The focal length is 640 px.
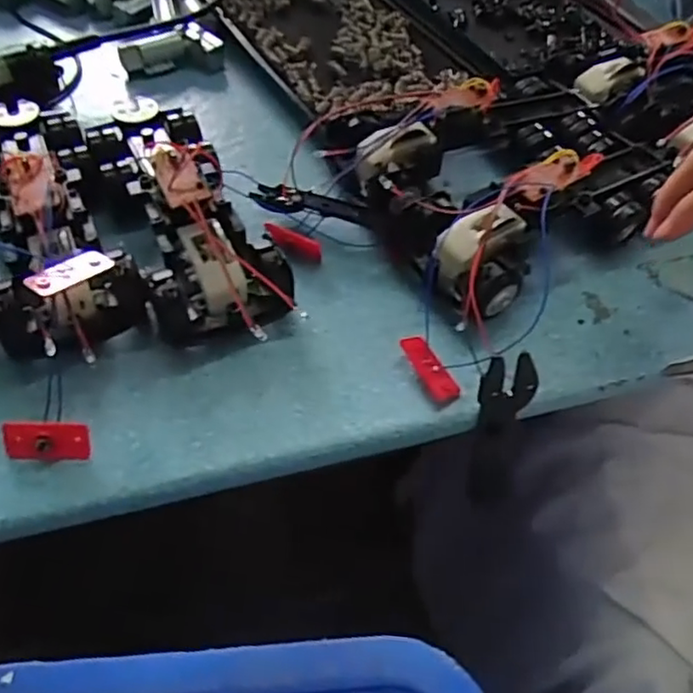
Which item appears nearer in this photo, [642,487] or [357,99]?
[642,487]

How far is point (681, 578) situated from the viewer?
40.0 cm

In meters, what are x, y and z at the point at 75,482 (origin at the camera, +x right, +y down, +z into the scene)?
(-0.122, 0.061, 0.288)

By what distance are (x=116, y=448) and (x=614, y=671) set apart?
321mm

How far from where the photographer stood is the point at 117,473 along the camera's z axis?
293 millimetres

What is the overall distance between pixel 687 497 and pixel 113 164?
0.417 m

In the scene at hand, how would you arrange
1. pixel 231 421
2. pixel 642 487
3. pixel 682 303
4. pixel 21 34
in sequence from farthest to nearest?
pixel 21 34 > pixel 642 487 > pixel 682 303 > pixel 231 421

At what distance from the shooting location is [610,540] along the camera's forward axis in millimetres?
432

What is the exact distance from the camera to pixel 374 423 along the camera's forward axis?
0.318 meters

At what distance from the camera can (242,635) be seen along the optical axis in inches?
29.95

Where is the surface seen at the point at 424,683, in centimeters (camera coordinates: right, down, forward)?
(3.0, 13.1, 25.8)

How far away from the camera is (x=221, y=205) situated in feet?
1.153

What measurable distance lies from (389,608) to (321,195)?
0.572 meters

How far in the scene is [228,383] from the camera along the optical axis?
326mm

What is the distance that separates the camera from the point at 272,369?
0.335m

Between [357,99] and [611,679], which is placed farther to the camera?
[357,99]

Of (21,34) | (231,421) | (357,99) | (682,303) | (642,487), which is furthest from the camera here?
(21,34)

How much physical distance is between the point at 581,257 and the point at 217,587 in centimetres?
58.8

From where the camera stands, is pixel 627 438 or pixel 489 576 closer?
pixel 627 438

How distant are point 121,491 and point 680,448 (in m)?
0.355

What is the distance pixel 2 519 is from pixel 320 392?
0.506 ft

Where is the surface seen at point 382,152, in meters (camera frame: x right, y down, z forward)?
(0.022, -0.123, 0.401)

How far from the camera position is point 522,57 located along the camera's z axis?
557mm
